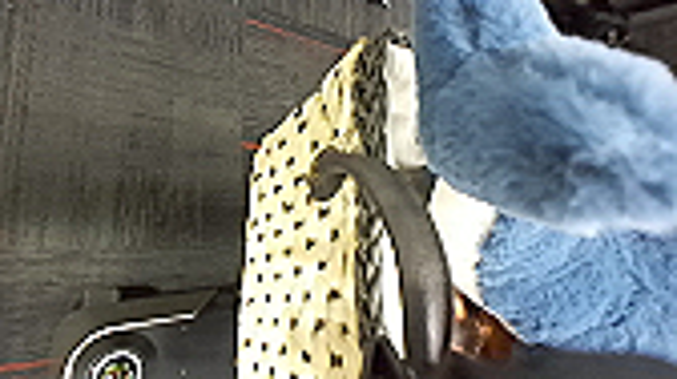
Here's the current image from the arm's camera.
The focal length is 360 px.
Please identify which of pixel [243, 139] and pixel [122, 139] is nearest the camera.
pixel [122, 139]
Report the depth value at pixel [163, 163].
approximately 761mm
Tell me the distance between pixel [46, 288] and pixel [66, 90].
approximately 365mm
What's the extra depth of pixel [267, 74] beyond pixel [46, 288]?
approximately 288mm
